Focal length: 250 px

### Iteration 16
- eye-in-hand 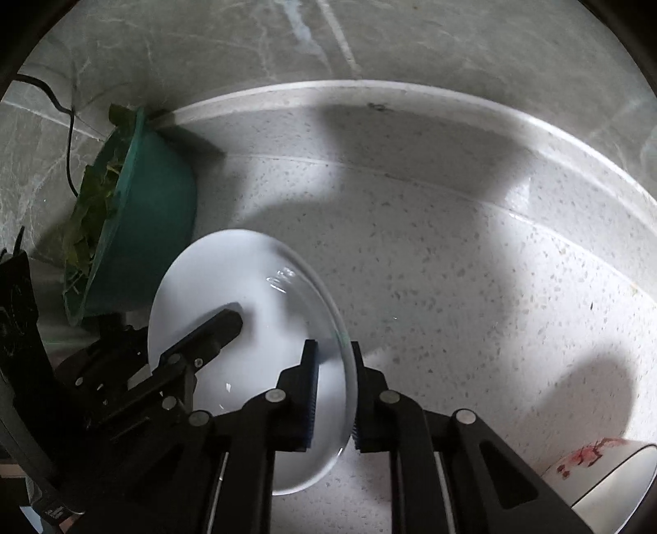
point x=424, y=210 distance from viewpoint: 0.132 m
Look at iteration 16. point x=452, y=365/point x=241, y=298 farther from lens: Point x=241, y=298
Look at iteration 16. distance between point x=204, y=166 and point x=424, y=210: 0.201 m

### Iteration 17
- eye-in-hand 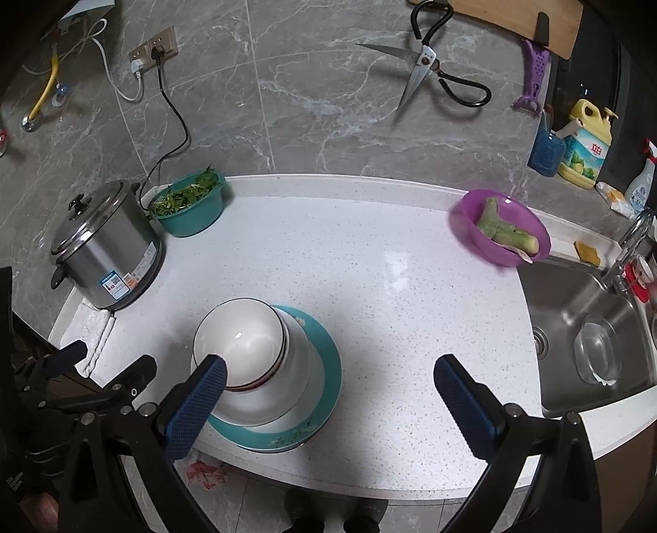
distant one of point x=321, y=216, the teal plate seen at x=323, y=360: Point x=321, y=216
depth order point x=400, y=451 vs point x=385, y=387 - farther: Point x=385, y=387
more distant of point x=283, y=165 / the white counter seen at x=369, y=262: Point x=283, y=165
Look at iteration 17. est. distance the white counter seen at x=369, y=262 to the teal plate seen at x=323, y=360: 0.230 m
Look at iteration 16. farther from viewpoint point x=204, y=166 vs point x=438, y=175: Point x=204, y=166
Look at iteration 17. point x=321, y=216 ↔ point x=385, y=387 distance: 0.395 m
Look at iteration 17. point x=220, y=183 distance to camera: 0.525 m
